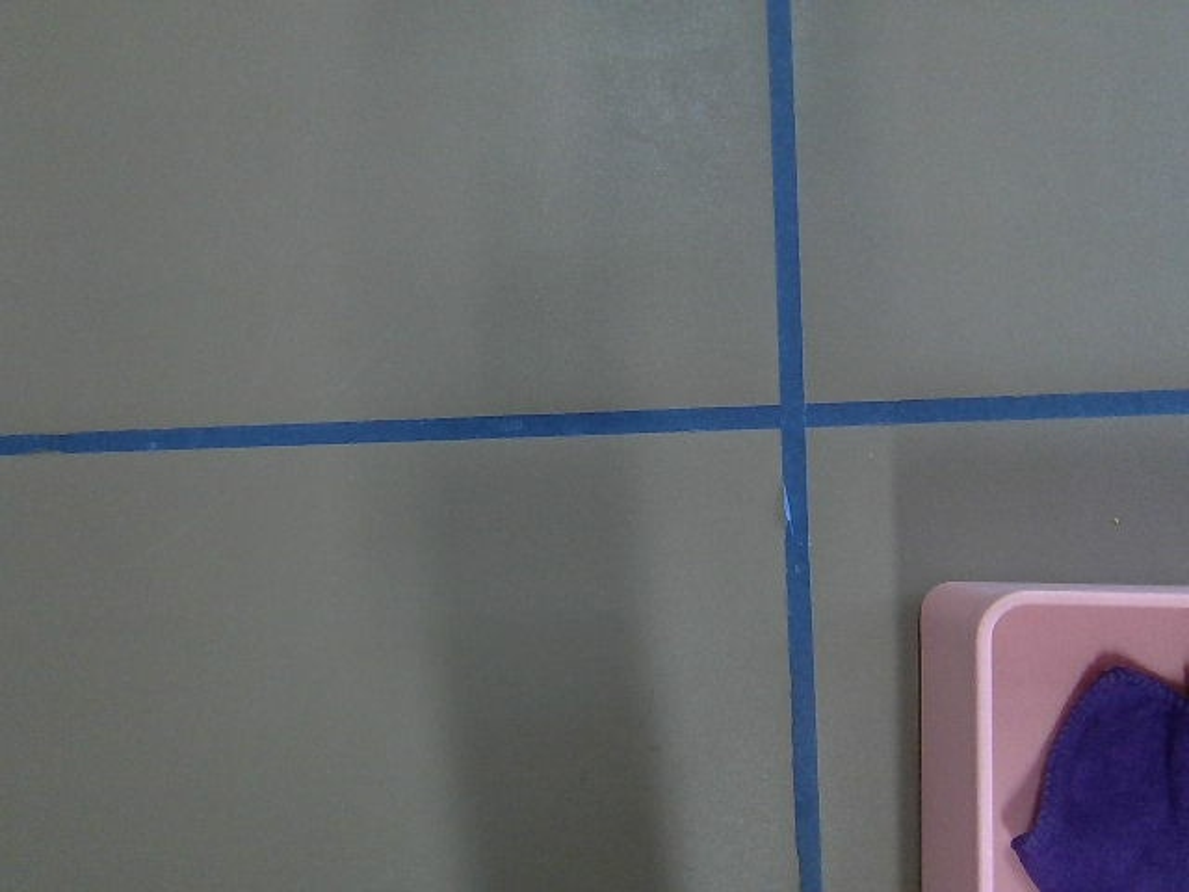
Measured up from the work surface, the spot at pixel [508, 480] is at 0.0 centimetres.
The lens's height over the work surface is 37.1 centimetres.
